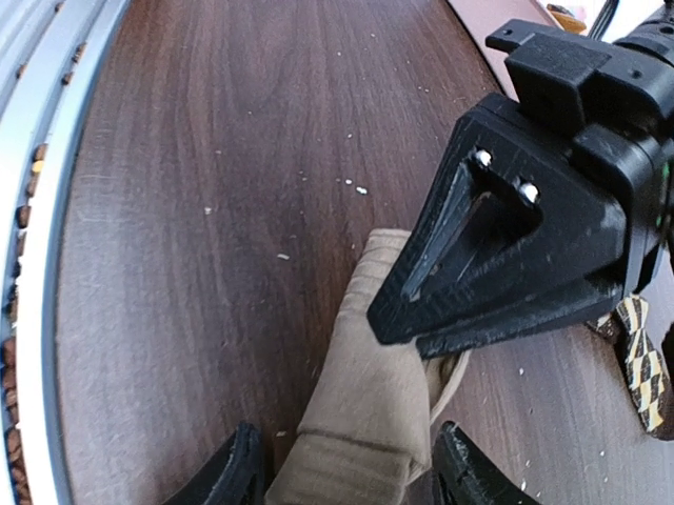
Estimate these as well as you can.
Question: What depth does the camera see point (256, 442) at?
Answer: 8.7 cm

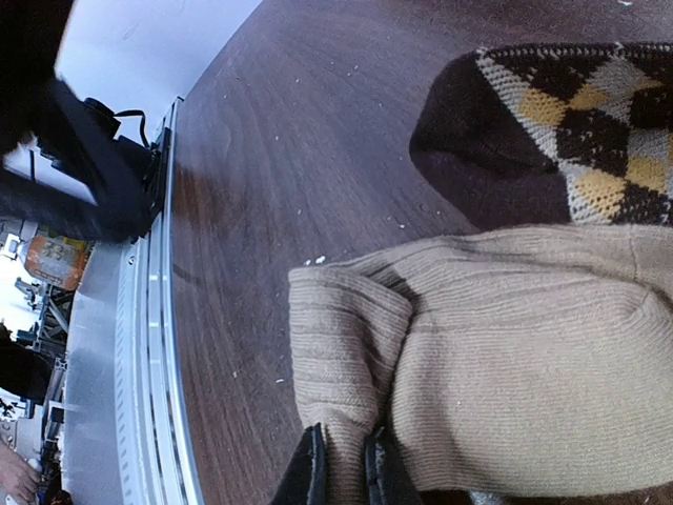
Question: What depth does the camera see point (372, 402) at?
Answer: 9.0 cm

